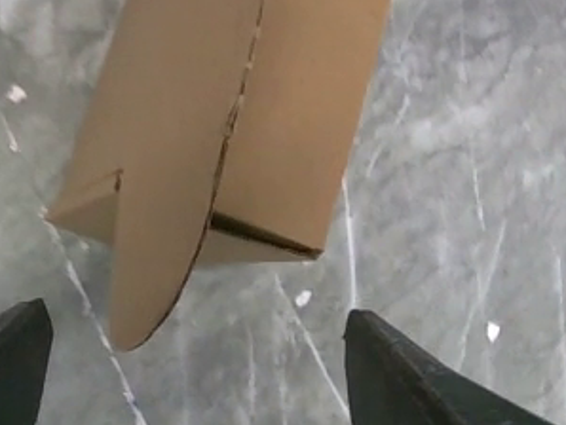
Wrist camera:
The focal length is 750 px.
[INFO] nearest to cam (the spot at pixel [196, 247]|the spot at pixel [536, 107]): The spot at pixel [196, 247]
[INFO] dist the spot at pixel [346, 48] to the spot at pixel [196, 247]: 10 cm
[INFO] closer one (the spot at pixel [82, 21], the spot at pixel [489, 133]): The spot at pixel [82, 21]
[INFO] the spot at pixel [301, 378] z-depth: 32 cm
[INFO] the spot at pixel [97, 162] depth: 23 cm
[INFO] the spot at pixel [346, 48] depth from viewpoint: 22 cm
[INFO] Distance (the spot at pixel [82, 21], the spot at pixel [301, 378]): 17 cm
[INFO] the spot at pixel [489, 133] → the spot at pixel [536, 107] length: 4 cm
